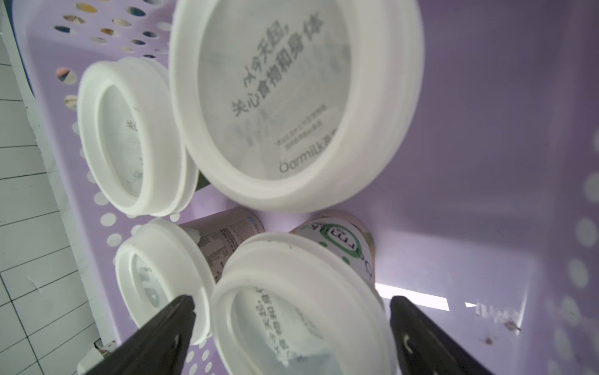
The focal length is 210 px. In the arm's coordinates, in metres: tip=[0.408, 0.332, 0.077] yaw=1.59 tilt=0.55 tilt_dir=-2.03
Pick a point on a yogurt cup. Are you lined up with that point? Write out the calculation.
Yogurt cup: pixel (169, 262)
Spot straight below the gripper: (292, 307)
Offset right in the picture ≈ -0.057 m
Offset up in the picture ≈ 0.015 m
Picture right, in the arm's axes = (cos(yaw), sin(yaw)) = (cos(1.59), sin(1.59)) = (-0.019, 1.000)
Picture up, in the arm's axes = (-sin(yaw), cos(yaw)) = (-1.000, -0.019)
Move = offset right * picture right + offset up * picture up = -0.057 * (-0.019, 1.000) + 0.015 * (-1.000, -0.019) = (-0.014, -0.057) m
New position = tip + move = (0.408, 0.332) + (-0.014, -0.057) = (0.394, 0.275) m
Length of the move = sqrt((-0.014)^2 + (-0.057)^2) = 0.059 m
Lined up (within 0.02 m)? 0.059 >= 0.02, so no
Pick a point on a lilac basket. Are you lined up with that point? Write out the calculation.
Lilac basket: pixel (479, 212)
Spot straight below the gripper: (292, 307)
Offset right in the picture ≈ 0.071 m
Offset up in the picture ≈ 0.038 m
Picture right, in the arm's axes = (cos(yaw), sin(yaw)) = (cos(1.59), sin(1.59)) = (-0.019, 1.000)
Picture up, in the arm's axes = (-sin(yaw), cos(yaw)) = (-1.000, -0.019)
Move = offset right * picture right + offset up * picture up = 0.071 * (-0.019, 1.000) + 0.038 * (-1.000, -0.019) = (-0.039, 0.070) m
New position = tip + move = (0.408, 0.332) + (-0.039, 0.070) = (0.369, 0.402) m
Length of the move = sqrt((-0.039)^2 + 0.070^2) = 0.080 m
Lined up (within 0.02 m)? 0.080 >= 0.02, so no
